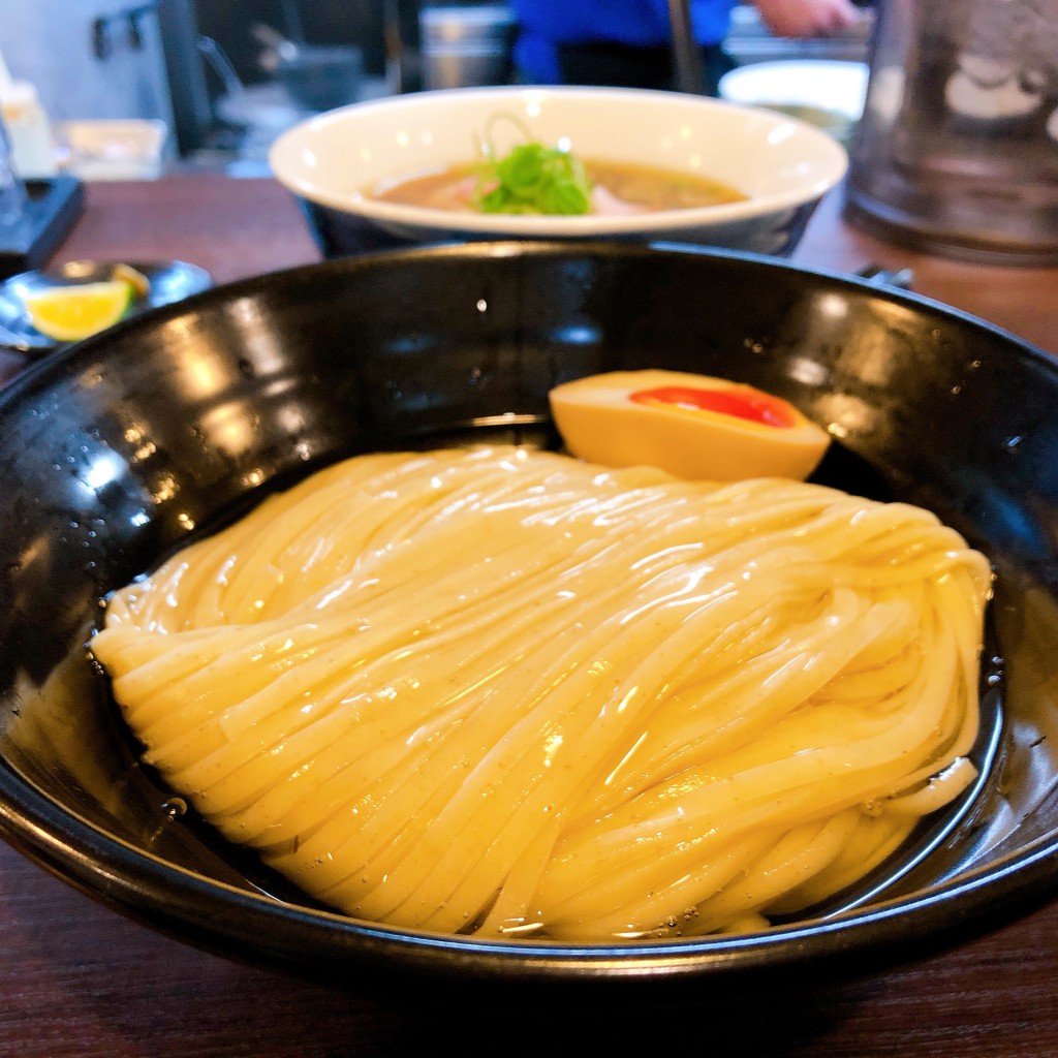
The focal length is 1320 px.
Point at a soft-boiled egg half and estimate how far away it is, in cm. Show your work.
Location: (685, 426)
Edges: (552, 406), (827, 444)
Size in the image = √((827 - 552)² + (444 - 406)²) = 278 px
Actual size ≈ 6.3 cm
Depth = focal length × actual size / size in the image = 1320 × 6.3 / 278 = 29.9 cm
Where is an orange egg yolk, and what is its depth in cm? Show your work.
Location: (721, 403)
Edges: (628, 395), (794, 415)
Size in the image = √((794 - 628)² + (415 - 395)²) = 167 px
Actual size ≈ 3.8 cm
Depth = focal length × actual size / size in the image = 1320 × 3.8 / 167 = 30.0 cm
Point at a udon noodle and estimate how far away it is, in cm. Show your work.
Location: (556, 688)
Edges: (112, 675), (974, 694)
Size in the image = √((974 - 112)² + (694 - 675)²) = 862 px
Actual size ≈ 16.0 cm
Depth = focal length × actual size / size in the image = 1320 × 16.0 / 862 = 24.5 cm
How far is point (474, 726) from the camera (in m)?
0.236
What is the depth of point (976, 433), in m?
0.277
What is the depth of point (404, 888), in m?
0.223
